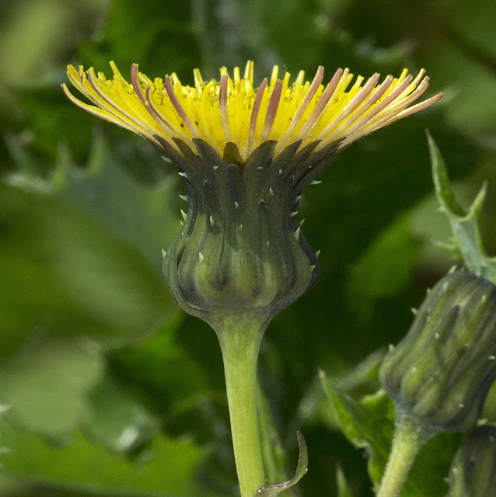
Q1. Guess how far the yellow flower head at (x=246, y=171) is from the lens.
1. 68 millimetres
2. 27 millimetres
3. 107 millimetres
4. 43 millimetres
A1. 1. 68 millimetres

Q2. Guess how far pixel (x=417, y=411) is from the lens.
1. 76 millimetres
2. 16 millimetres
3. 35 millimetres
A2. 1. 76 millimetres

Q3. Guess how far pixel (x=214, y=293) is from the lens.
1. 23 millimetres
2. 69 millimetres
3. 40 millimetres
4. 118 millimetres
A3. 2. 69 millimetres

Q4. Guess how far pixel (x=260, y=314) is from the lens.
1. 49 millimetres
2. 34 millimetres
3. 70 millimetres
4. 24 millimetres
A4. 3. 70 millimetres

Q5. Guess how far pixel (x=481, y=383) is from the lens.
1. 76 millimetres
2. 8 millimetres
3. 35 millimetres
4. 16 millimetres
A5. 1. 76 millimetres

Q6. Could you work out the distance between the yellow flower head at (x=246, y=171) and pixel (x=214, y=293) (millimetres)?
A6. 8 millimetres

